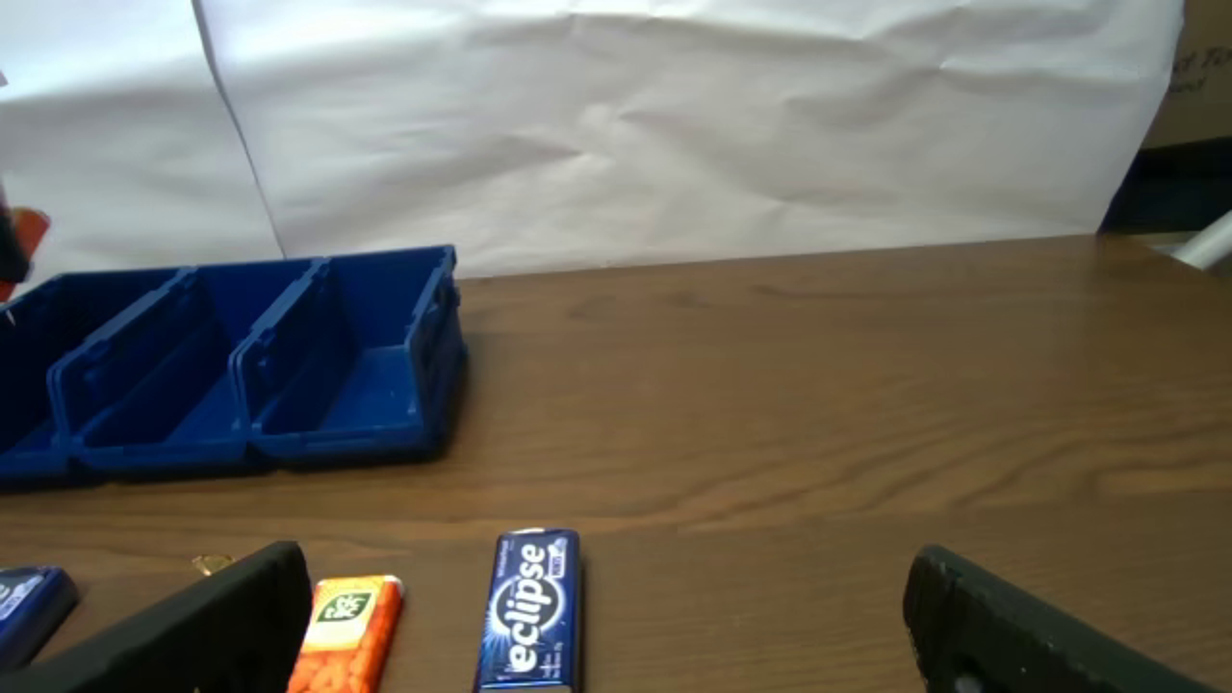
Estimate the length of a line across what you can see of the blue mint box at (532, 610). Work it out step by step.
Real size ~ 3.8 cm
Opposite edges: (487, 610), (580, 610)
Size in the image = 580 - 487 = 93 px
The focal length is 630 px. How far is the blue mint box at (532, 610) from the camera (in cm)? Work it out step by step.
Depth = focal length * real size / size in the image = 630 * 3.8 / 93 = 25.7 cm
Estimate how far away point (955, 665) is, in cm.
8.6
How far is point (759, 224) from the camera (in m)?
0.60
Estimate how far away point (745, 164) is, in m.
0.56
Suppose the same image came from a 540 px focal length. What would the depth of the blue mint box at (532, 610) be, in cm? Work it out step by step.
Depth = focal length * real size / size in the image = 540 * 3.8 / 93 = 22.1 cm
